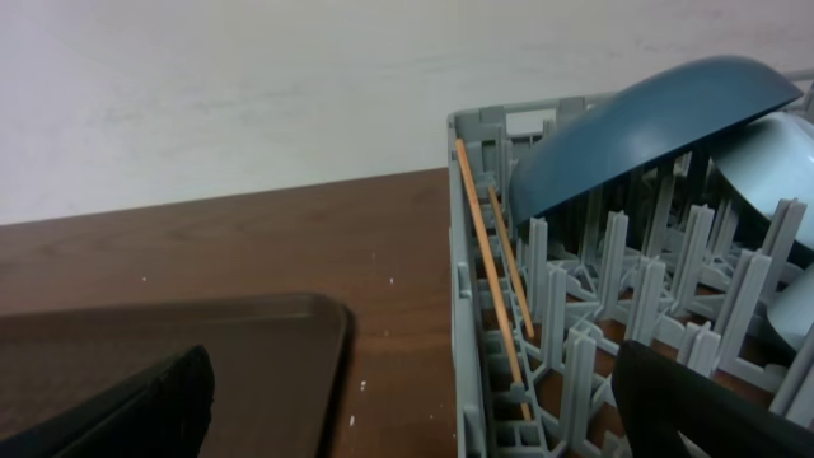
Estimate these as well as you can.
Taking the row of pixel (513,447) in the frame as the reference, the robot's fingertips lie above it.
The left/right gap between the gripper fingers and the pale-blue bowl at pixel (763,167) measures 24.1cm to the right.
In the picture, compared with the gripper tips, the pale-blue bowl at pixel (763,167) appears higher.
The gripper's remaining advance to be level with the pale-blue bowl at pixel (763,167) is 19.7cm.
